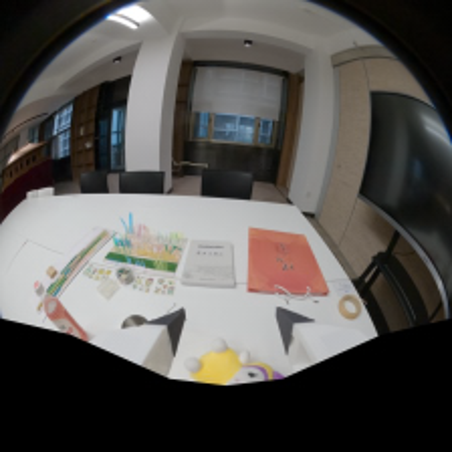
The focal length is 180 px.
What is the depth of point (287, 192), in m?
4.06
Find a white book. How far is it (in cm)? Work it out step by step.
Position in the image: (210, 265)
Edge pixels: (187, 262), (233, 265)
Apparent size = sqrt((233 - 187)^2 + (265 - 262)^2) = 46 px
Physical size ≈ 16.3 cm
Depth = focal length * physical size / apparent size = 180 * 16.3 / 46 = 63.8 cm
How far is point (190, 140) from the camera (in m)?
4.32
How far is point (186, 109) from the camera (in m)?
3.78
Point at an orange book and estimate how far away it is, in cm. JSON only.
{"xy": [287, 261], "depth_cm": 64.9}
